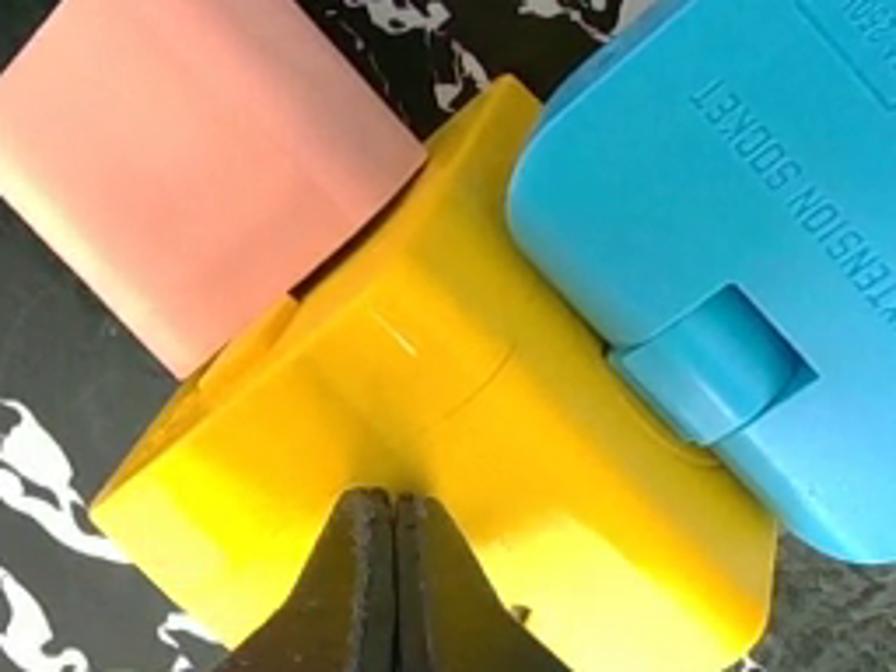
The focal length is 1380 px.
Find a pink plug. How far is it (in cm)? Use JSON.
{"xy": [183, 127], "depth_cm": 15.7}
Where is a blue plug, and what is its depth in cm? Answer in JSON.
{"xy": [894, 215], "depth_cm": 13.4}
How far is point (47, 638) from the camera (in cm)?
27.5
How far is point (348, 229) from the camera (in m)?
0.157
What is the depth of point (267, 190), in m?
0.158
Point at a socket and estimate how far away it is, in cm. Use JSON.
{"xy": [467, 421], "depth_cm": 14.2}
